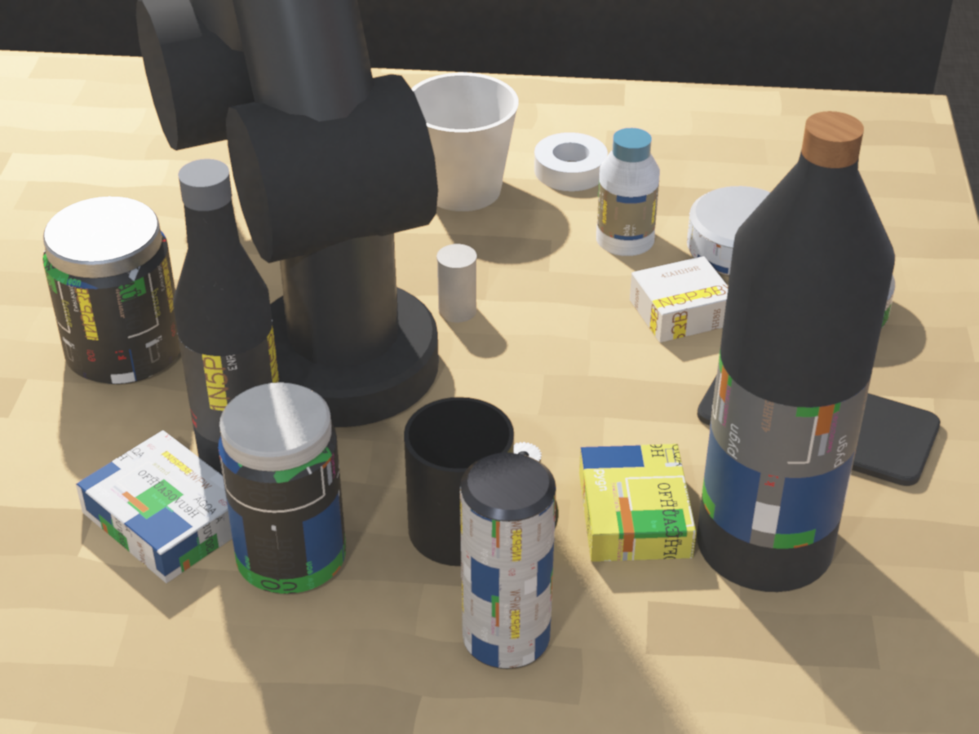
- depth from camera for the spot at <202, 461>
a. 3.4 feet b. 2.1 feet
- a
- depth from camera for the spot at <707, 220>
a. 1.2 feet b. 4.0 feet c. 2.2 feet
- b
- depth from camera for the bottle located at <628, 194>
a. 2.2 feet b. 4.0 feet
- b
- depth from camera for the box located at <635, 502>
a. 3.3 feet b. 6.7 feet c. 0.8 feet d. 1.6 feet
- a
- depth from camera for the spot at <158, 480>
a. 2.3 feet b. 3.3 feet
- b
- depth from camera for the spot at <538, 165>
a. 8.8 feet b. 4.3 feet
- b
